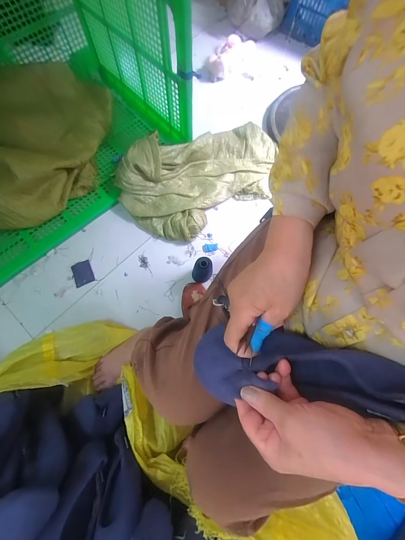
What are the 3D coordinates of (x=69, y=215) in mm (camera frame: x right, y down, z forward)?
(-460, -187, 867)

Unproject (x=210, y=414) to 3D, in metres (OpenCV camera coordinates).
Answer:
(0.010, 0.189, 0.328)

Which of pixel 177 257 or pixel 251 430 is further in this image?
pixel 177 257

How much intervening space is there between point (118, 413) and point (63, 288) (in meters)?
0.425

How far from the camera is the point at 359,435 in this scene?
8.05 inches

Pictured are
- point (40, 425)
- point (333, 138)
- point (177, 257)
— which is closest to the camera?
point (333, 138)

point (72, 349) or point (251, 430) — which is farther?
point (72, 349)

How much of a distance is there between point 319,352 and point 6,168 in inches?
36.12

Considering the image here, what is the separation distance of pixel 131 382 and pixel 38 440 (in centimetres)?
23.9

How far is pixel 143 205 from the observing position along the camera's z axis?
864 millimetres

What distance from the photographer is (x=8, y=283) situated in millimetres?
802

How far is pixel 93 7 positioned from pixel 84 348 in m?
1.063

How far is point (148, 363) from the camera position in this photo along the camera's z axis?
37.2cm

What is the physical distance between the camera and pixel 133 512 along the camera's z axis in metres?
0.489

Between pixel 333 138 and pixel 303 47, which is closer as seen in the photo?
pixel 333 138

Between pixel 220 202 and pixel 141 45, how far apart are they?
518mm

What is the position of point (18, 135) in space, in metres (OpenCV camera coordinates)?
(-0.573, -0.419, 0.783)

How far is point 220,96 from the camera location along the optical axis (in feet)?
3.707

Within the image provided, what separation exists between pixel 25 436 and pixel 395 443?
2.361 ft

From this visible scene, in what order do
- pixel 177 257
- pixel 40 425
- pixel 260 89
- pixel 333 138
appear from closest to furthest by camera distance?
pixel 333 138 → pixel 40 425 → pixel 177 257 → pixel 260 89

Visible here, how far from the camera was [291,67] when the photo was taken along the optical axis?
44.10 inches

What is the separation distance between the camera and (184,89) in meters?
0.758

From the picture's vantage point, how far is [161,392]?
1.065 feet
